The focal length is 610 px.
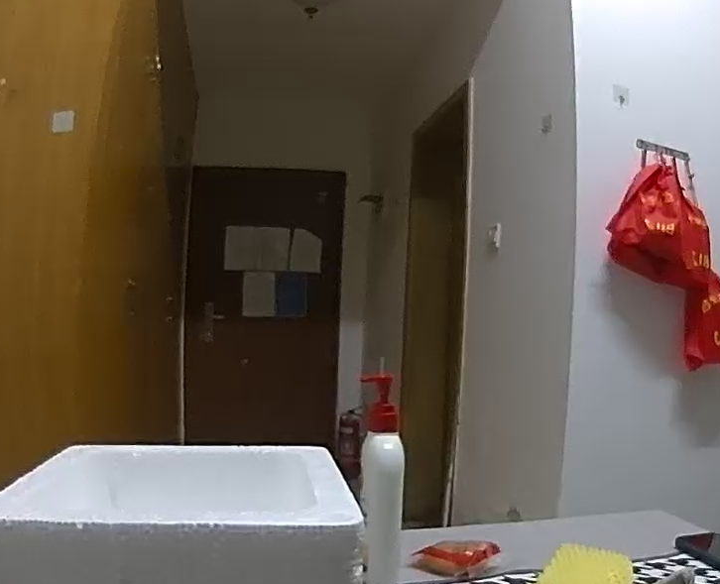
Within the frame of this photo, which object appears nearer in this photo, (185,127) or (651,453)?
(651,453)

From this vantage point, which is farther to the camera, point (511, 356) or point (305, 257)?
point (305, 257)

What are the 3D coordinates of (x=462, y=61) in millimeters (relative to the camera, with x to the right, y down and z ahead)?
(432, -1049, 2578)

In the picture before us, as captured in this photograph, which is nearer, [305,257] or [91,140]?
[91,140]

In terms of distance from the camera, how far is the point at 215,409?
3.975m

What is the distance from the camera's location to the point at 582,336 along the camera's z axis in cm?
158.3

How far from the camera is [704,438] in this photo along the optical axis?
165.4 cm

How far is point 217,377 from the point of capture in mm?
3991

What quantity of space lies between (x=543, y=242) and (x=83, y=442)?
141.3 cm

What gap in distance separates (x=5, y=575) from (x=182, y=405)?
3.911 meters

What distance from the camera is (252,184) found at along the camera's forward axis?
4120 mm

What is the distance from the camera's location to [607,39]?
65.43 inches

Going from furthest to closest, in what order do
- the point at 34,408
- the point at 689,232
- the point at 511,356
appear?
the point at 511,356
the point at 689,232
the point at 34,408

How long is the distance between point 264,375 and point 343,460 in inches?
30.86

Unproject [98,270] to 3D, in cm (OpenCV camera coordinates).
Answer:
(-74.5, -9.3, 165.0)

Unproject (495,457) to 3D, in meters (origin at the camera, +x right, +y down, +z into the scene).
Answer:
(0.462, 0.555, 1.984)

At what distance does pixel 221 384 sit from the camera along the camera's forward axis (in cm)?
399.4

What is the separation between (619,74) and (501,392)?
1.117 metres

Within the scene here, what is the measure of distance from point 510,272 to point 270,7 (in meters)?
1.893

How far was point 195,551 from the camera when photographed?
22.6 centimetres

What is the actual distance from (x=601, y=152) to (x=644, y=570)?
1337 millimetres

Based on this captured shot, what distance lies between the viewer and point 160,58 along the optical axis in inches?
91.53

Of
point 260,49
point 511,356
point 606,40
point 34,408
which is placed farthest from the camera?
point 260,49
